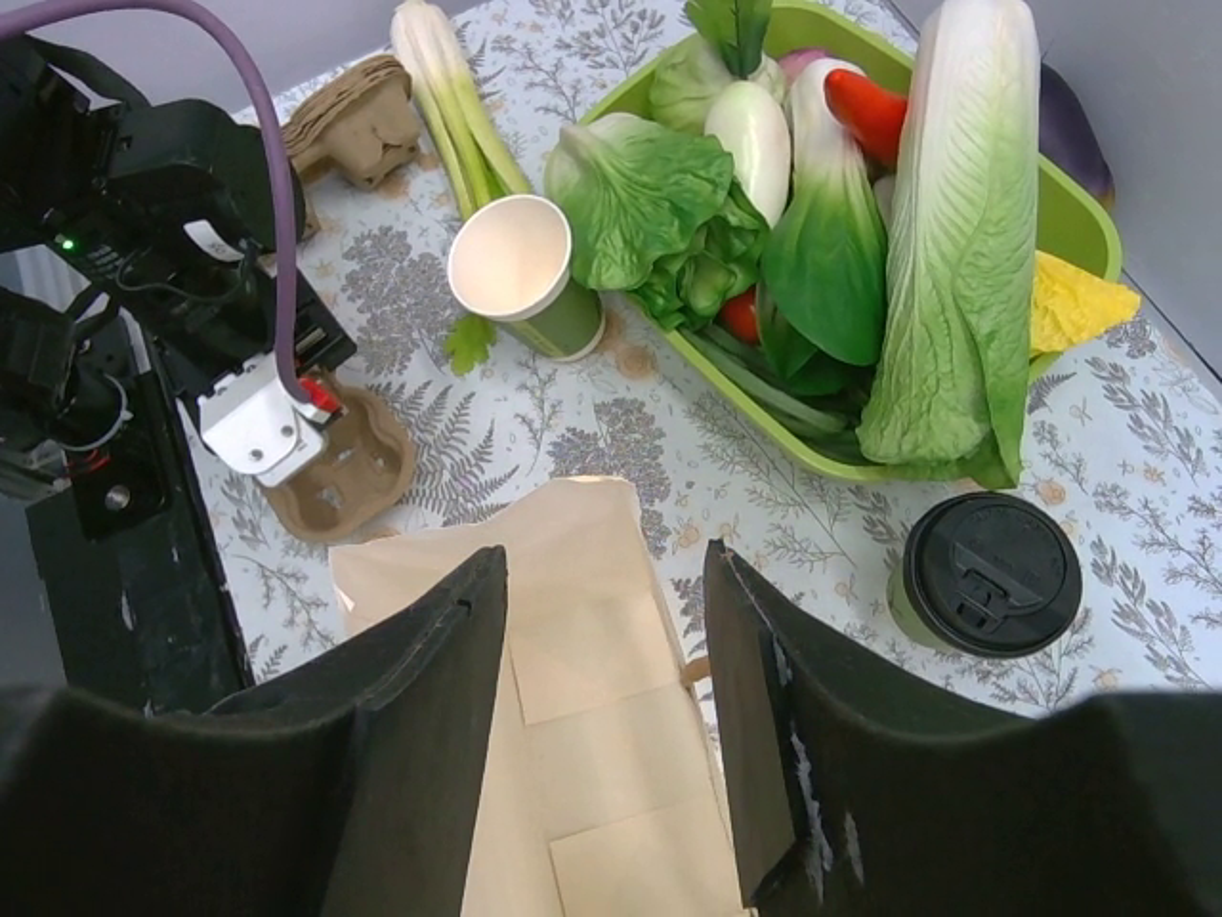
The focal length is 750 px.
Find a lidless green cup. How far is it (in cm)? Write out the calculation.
Location: (506, 268)
Opposite edges: (489, 205), (550, 355)
Size in pixels = √((550 − 489)² + (355 − 205)²) = 162 px
Real size ≈ 11.0 cm
Depth = focal length × real size ÷ size in pixels = 750 × 11.0 ÷ 162 = 50.9 cm
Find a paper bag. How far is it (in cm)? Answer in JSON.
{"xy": [600, 822], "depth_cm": 47.9}
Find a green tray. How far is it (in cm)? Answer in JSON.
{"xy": [1079, 234], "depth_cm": 50.1}
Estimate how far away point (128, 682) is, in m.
0.54
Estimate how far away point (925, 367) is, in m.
0.41
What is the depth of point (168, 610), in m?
0.55
